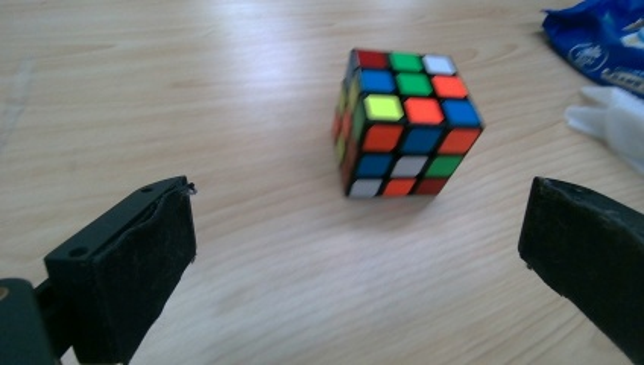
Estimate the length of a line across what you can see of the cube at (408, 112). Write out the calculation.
True span: about 7.5 cm
Edge pixels: (408, 53), (408, 195)
Apparent span = 195 - 53 = 142 px
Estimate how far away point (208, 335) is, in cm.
13.4
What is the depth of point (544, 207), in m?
0.068
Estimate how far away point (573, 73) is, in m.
0.295
